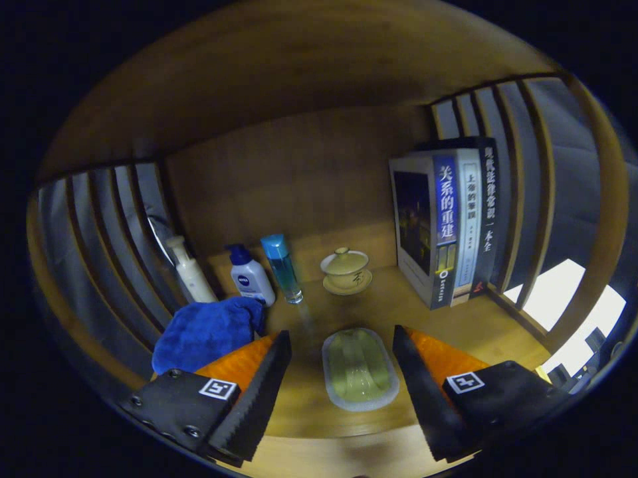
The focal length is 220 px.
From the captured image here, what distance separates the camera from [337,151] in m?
0.351

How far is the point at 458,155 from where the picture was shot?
0.188m

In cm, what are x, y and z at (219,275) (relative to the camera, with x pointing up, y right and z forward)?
(-8.8, -22.1, 44.0)

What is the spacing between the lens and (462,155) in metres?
0.187

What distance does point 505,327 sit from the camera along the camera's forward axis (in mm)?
187

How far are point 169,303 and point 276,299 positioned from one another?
0.211 metres

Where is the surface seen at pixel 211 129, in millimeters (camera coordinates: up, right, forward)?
(207, -184, 284)

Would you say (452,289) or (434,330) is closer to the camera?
(434,330)

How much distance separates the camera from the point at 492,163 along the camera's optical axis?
0.612ft

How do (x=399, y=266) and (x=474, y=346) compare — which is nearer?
(x=474, y=346)

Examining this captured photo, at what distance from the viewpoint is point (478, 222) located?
218 mm

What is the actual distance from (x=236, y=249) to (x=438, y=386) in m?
0.344

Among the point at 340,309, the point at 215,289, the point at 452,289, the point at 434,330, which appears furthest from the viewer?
the point at 215,289

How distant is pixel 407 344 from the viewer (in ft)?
0.352

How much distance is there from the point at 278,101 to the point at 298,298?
0.371 metres

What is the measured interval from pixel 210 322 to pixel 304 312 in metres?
0.159

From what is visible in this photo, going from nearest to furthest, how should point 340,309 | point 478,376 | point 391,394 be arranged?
point 478,376, point 391,394, point 340,309

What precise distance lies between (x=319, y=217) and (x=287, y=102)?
237 millimetres

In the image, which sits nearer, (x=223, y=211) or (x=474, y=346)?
(x=474, y=346)

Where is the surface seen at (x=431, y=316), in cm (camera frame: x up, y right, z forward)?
(-12.9, 16.1, 26.7)

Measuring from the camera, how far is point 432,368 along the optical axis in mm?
76

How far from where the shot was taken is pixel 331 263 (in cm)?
36.7

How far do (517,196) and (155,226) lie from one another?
0.553 meters
